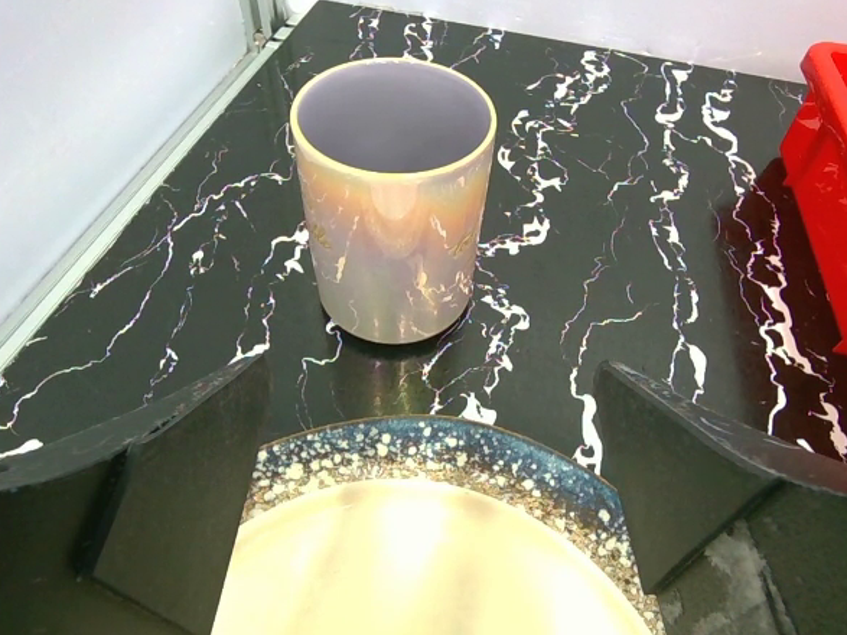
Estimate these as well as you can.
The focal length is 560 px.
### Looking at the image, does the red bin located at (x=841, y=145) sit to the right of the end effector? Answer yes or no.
yes

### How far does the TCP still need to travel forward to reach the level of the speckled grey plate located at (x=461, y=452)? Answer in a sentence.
Along the gripper's pointing direction, the speckled grey plate lies ahead of the fingertips by 2.9 centimeters.

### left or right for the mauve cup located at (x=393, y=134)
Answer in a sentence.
Relative to the end effector, the mauve cup falls on the left.

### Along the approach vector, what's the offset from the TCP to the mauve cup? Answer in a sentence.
Only counting the approach direction, the mauve cup is forward of the fingertip plane by 16.3 centimeters.

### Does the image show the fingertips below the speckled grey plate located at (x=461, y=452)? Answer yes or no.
No.

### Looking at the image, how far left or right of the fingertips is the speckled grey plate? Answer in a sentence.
Seen from the wrist camera, the speckled grey plate is offset from the fingertips by 1.0 centimeters to the right.

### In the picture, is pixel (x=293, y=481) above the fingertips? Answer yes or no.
No.

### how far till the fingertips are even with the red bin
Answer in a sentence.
Along the gripper's pointing direction, the red bin lies ahead of the fingertips by 20.1 centimeters.

